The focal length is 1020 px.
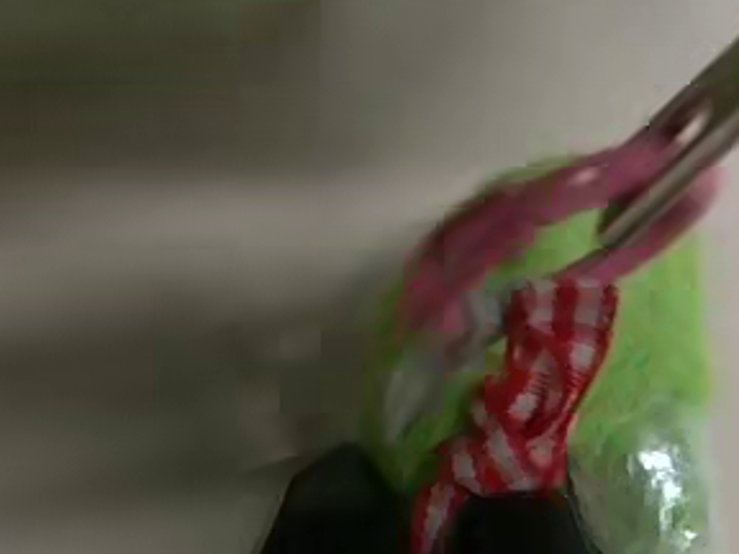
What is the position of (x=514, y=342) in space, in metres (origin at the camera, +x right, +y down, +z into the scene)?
(0.012, 0.006, 0.085)

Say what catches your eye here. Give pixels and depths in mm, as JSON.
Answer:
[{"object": "green plush keychain", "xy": [640, 424], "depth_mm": 102}]

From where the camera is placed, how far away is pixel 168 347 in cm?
10.5

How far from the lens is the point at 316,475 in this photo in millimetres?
82

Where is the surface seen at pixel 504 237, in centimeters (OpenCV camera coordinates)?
(1.2, -0.3, 9.0)

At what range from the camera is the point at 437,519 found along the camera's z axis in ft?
0.257

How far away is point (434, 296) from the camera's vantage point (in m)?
0.090

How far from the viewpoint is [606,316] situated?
0.283ft

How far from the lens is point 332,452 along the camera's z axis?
88 millimetres

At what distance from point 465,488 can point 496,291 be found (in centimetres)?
1.8

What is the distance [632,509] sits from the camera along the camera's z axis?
100mm

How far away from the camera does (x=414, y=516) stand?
7.9 cm
